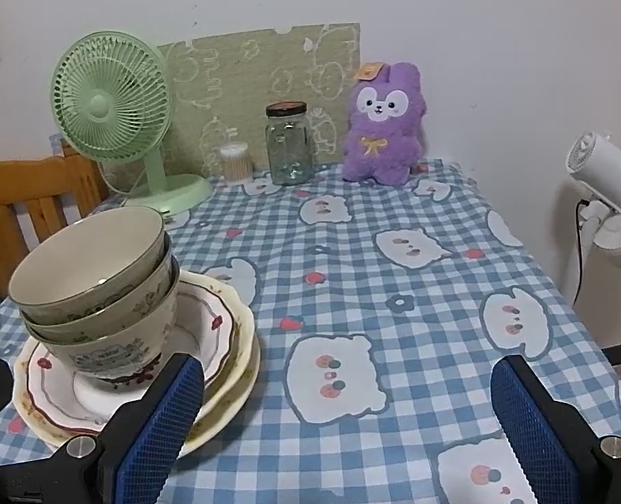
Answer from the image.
Of the two, point [11, 160] and point [278, 270], which is closest to the camera?
Answer:
point [278, 270]
point [423, 293] further than 91 centimeters from cam
Answer yes or no.
Answer:
no
Calculate the distance from point [167, 211] to point [278, 270].
Answer:
27.9 centimeters
Please tell me the depth of point [343, 117] as seen from the camera.
Answer:
77.3 centimeters
